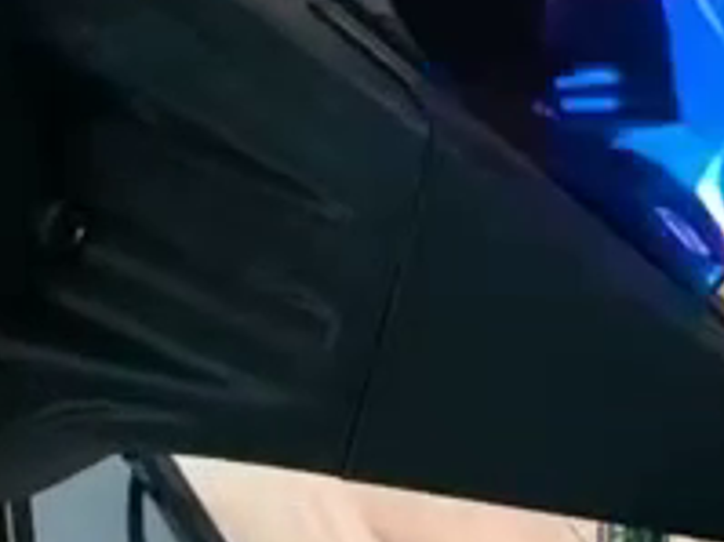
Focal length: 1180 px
i need the depth for point (634, 154)
1) 58 mm
2) 93 mm
3) 36 mm
4) 22 mm
2
Point (467, 507) — depth?
1) 378 mm
2) 254 mm
1
What's the camera depth reading for point (714, 209)?
1) 93 mm
2) 196 mm
1
Calculate the distance from point (543, 154) to point (56, 343).
1) 7 mm
2) 23 mm
3) 42 mm
4) 12 mm
3
Estimate, in the real 3D scene, the distance from point (634, 154) to point (467, 507).
1) 445 mm
2) 297 mm
2
Find the depth of point (56, 343).
1) 30 mm
2) 54 mm
3) 100 mm
3
How far is point (543, 154) from me, looking through this camera?
1) 636 mm
2) 179 mm
3) 95 mm
4) 338 mm
3
How far is point (678, 420) from where the picture was taken?
1) 92 mm
2) 147 mm
1
